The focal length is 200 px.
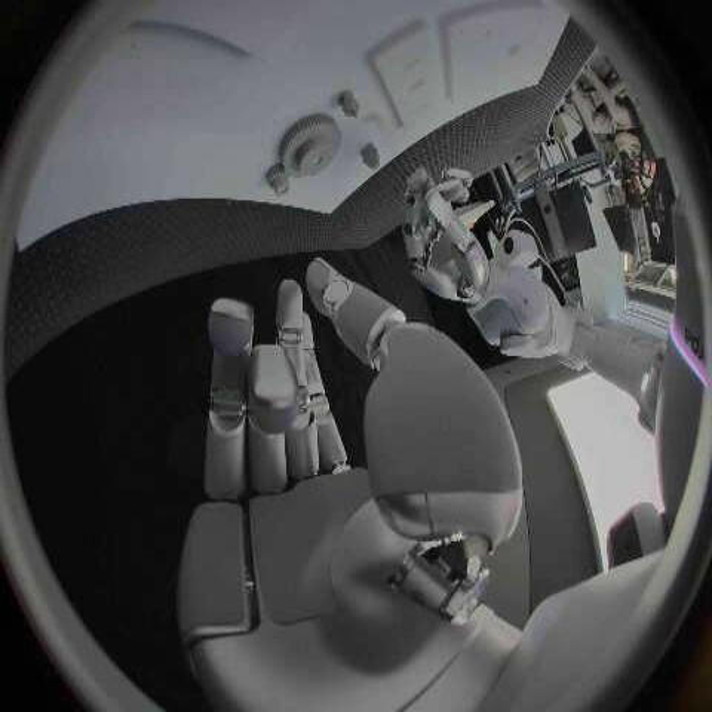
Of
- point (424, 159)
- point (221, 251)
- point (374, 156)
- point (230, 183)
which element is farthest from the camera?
point (424, 159)

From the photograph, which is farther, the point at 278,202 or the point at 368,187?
the point at 368,187

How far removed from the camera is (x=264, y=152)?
131 mm

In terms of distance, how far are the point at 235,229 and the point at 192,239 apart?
2.27 inches

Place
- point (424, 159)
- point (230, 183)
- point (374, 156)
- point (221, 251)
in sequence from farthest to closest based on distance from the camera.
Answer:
point (424, 159)
point (221, 251)
point (374, 156)
point (230, 183)

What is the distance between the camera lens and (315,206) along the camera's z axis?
0.276 metres

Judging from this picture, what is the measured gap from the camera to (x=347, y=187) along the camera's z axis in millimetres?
268

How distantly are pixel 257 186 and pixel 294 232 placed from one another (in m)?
0.162

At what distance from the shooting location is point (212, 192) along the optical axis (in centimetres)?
13.2

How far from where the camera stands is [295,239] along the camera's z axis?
0.354 metres

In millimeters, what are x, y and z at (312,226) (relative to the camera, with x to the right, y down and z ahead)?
(-72, -195, 342)

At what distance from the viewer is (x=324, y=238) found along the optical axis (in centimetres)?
43.4

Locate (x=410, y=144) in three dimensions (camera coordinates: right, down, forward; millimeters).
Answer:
(85, -242, 217)

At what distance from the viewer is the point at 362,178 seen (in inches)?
10.30

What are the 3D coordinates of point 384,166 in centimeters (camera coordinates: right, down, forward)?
(5.5, -24.0, 26.1)

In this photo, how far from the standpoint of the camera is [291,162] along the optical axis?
0.147 meters

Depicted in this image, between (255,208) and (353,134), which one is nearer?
(353,134)

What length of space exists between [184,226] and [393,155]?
278 millimetres

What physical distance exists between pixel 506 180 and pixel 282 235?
1.144 meters

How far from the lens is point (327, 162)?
0.164 m

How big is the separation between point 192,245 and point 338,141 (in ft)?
0.612

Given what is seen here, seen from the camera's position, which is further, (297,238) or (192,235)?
(297,238)

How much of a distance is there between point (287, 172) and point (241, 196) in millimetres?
53
